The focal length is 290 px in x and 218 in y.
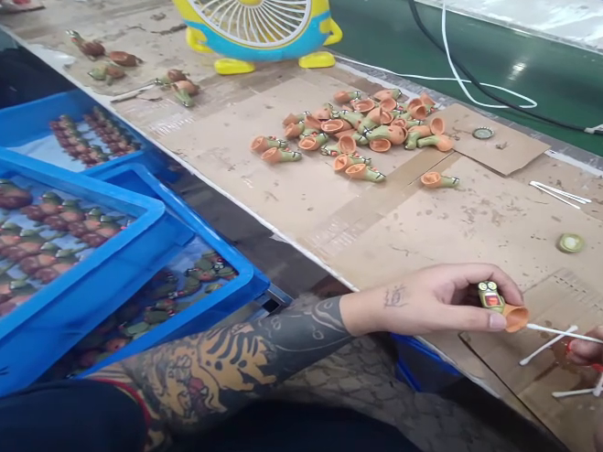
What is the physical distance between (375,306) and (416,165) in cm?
27.1

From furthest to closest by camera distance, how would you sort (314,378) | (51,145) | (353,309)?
(51,145) → (314,378) → (353,309)

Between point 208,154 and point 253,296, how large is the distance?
0.329 metres

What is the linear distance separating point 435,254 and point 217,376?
0.256 metres

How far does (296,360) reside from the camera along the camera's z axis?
28.1cm

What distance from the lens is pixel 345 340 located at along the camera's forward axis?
0.271 m

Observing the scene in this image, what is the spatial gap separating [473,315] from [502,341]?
0.104 metres

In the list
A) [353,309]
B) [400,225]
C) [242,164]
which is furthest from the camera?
[242,164]

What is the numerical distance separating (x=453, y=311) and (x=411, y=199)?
212 mm

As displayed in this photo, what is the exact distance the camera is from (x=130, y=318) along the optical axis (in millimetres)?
625

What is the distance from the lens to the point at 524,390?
0.733 ft

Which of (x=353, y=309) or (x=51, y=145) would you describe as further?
(x=51, y=145)

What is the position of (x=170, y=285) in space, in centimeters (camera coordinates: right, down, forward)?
(-23.0, 14.5, 63.2)

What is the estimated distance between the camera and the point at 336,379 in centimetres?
39.0

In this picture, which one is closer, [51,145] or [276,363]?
[276,363]

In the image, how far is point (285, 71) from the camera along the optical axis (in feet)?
1.866

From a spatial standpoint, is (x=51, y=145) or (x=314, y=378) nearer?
(x=314, y=378)

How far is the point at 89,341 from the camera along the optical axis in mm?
623

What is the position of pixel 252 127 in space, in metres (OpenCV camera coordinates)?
(-0.071, -0.209, 0.486)

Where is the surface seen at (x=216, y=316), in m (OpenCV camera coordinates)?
(-0.132, 0.200, 0.553)

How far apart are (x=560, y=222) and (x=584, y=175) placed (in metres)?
0.122

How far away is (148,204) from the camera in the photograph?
461 mm

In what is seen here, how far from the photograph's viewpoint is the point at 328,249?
35.0 cm
